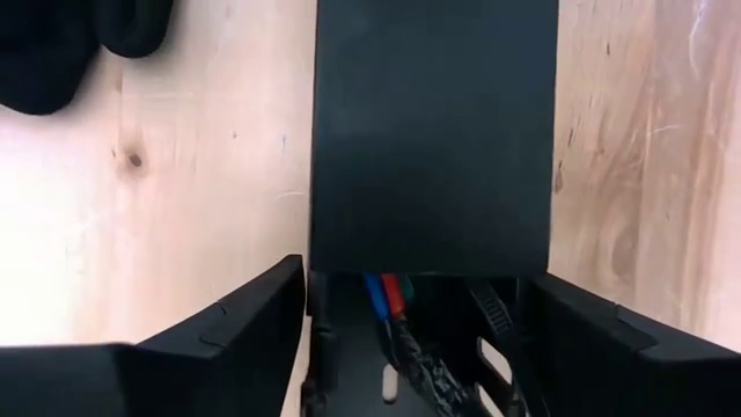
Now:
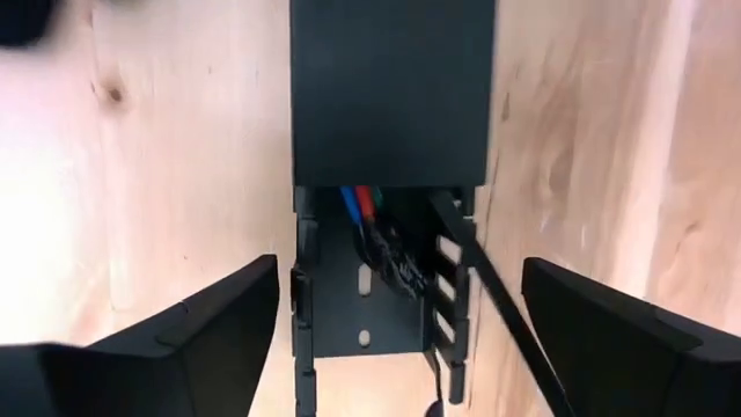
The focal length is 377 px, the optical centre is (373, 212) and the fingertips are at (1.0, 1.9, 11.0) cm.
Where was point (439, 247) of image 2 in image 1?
[480, 351]
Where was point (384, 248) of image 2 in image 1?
[416, 353]
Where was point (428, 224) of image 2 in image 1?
[468, 321]
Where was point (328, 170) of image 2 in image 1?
[349, 253]
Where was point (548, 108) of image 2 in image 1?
[606, 179]
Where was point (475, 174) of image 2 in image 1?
[530, 264]
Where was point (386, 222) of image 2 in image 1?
[418, 321]
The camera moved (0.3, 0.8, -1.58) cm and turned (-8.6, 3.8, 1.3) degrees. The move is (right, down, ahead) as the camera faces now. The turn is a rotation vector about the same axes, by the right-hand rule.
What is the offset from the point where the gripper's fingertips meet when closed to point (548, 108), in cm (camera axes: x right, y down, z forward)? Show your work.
In image 1: (606, 179)
Lens distortion: small
Without the rotation = (606, 179) rotated by (8.6, -3.8, -1.3) degrees = (577, 118)
Parallax in x = 577 - 548 = 29 px
Pixels from centre = 577 - 373 = 204 px
Depth = (focal length * move right - pixels from centre * move ahead) / parallax = (377 * 0.3 - 204 * (-1.58)) / 29 = (113.1 - (-322.32)) / 29 = 435.42 / 29 = 15.0 cm
Right of the camera = (x - centre x) * depth / focal length = (548 - 373) * 15.0 / 377 = 7.0 cm
Down from the camera = (y - centre y) * depth / focal length = (108 - 212) * 15.0 / 377 = -4.1 cm
Offset = (right, down, depth) - fingertips = (7.0, -4.1, 15.0) - (1.0, 1.9, 11.0) = (6.0, -6.0, 4.0) cm
Is that point where the fingertips would close? no
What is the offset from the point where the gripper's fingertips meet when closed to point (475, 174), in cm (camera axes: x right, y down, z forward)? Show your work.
In image 1: (530, 264)
Lens distortion: small
Without the rotation = (530, 264) rotated by (8.6, -3.8, -1.3) degrees = (501, 203)
Parallax in y = 203 - 174 = 29 px
Pixels from centre = 203 - 212 = -9 px
Depth = (focal length * move down - pixels from centre * move ahead) / parallax = (377 * 0.8 - (-9) * (-1.58)) / 29 = (301.6 - 14.22) / 29 = 287.38 / 29 = 9.9 cm
Right of the camera = (x - centre x) * depth / focal length = (475 - 373) * 9.9 / 377 = 2.7 cm
Down from the camera = (y - centre y) * depth / focal length = (174 - 212) * 9.9 / 377 = -1.0 cm
Offset = (right, down, depth) - fingertips = (2.7, -1.0, 9.9) - (1.0, 1.9, 11.0) = (1.7, -2.9, -1.1) cm
Is that point where the fingertips would close? no
